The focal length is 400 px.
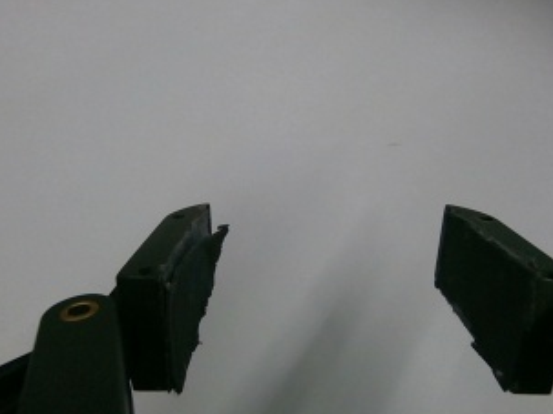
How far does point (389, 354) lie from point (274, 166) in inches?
4.22

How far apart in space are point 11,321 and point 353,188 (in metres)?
0.163

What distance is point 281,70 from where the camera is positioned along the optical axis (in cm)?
25.4

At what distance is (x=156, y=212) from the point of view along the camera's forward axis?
19.5 centimetres

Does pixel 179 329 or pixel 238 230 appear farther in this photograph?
pixel 238 230

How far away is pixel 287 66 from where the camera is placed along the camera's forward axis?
25.7 cm

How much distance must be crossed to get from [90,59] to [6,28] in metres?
0.075

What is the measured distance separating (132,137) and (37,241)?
0.072 metres

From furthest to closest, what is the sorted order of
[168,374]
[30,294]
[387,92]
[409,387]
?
[387,92] > [30,294] > [409,387] > [168,374]

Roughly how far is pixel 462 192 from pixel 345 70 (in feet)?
0.360

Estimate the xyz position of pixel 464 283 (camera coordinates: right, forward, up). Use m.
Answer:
(0.043, 0.088, -0.018)

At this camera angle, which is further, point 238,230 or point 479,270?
point 238,230

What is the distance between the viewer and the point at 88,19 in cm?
28.8

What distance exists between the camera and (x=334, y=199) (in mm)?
198

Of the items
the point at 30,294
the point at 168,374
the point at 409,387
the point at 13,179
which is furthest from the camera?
the point at 13,179

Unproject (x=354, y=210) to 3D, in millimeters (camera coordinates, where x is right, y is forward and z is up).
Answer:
(39, 195, -2)

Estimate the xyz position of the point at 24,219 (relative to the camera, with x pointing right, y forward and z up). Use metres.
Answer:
(-0.121, 0.194, -0.006)

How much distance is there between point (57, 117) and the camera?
0.233 m

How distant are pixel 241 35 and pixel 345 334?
212mm

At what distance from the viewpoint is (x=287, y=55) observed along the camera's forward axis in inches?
10.35

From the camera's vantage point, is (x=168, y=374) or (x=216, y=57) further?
(x=216, y=57)

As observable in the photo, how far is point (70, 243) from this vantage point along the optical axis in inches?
7.35

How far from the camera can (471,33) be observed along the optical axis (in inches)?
10.88
